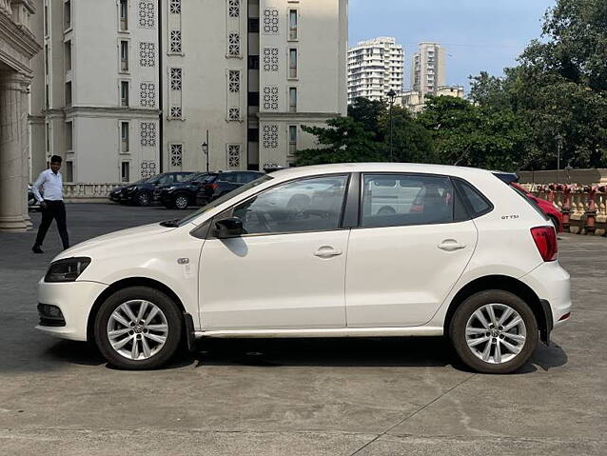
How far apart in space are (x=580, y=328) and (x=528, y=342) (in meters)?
2.27

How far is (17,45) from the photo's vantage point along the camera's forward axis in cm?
1929

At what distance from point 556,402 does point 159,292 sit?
314 centimetres

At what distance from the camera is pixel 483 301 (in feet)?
21.3

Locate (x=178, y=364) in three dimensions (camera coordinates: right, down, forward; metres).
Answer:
(-1.06, 1.15, 6.81)

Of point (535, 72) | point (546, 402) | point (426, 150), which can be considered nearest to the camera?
point (546, 402)

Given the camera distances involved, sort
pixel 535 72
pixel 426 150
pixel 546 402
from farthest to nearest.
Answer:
pixel 535 72 > pixel 426 150 > pixel 546 402

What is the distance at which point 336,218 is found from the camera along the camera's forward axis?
650 centimetres

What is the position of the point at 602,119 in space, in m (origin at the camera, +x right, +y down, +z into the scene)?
(21.05, -7.63, 56.53)

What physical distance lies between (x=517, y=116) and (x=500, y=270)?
2419 inches

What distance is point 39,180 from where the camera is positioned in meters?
14.2

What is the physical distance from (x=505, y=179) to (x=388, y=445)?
316 cm

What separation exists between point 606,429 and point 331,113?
53222 millimetres

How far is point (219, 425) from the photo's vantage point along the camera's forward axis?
518 cm

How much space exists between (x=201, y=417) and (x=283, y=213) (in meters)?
1.91

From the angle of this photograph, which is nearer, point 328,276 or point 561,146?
point 328,276

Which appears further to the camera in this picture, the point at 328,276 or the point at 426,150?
the point at 426,150

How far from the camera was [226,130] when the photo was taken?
191 ft

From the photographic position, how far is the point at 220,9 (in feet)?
185

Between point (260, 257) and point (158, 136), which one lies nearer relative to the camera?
point (260, 257)

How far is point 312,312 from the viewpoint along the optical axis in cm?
643

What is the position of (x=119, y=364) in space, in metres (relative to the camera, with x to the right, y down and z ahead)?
(-1.49, 1.10, 6.50)

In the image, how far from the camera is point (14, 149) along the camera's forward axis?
20.1 m
